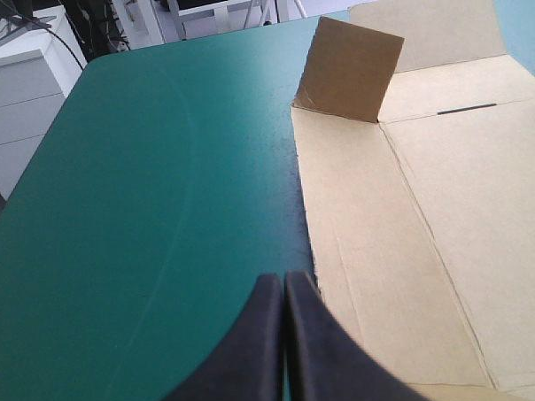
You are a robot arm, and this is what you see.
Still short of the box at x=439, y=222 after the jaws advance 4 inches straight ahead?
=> yes
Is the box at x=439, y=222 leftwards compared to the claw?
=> no
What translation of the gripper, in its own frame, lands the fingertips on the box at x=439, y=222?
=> 5.1 inches right; 3.0 inches down; 8.5 inches forward
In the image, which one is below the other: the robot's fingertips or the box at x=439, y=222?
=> the robot's fingertips
